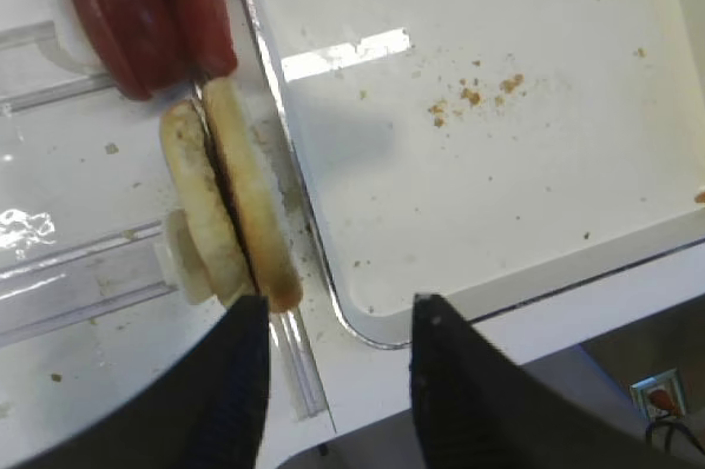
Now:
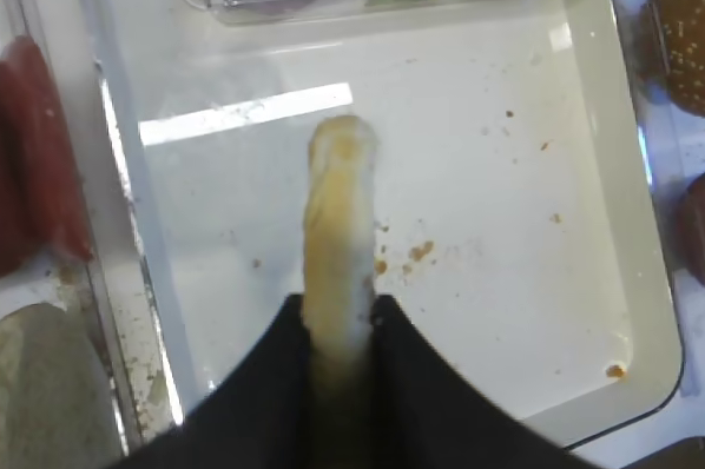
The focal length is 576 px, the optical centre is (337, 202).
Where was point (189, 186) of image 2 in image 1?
[302, 28]
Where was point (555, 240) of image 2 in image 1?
[640, 74]
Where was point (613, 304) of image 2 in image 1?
[698, 135]
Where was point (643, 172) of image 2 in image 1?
out of view
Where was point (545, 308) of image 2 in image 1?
[631, 137]
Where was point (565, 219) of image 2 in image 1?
[649, 54]
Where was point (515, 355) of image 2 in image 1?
[603, 181]
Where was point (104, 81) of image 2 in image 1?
out of view
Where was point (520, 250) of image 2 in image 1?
[606, 83]
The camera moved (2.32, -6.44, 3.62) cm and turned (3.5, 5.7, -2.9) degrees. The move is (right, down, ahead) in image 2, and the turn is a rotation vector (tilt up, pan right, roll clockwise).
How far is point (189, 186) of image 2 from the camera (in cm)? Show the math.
Match in image 1: (302, 28)
Lens distortion: small
Corrected for the turn = (302, 28) rotated by (-3.5, -5.7, 2.9) degrees = (253, 61)
Disparity in y = 61 - 186 = -125 px
Pixels from centre = 61 - 202 = -141 px
Depth = (focal length * move down - pixels from centre * move ahead) / disparity = (576 * (-6.44) - (-141) * 3.62) / (-125) = (-3709.44 - (-510.42)) / (-125) = -3199.02 / (-125) = 25.6 cm
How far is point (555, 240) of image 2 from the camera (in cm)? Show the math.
Match in image 1: (640, 74)
Lens distortion: small
Corrected for the turn = (640, 74) rotated by (-3.5, -5.7, 2.9) degrees = (572, 129)
Disparity in y = 129 - 240 = -111 px
Pixels from centre = 129 - 202 = -73 px
Depth = (focal length * move down - pixels from centre * move ahead) / disparity = (576 * (-6.44) - (-73) * 3.62) / (-111) = (-3709.44 - (-264.26)) / (-111) = -3445.18 / (-111) = 31.0 cm
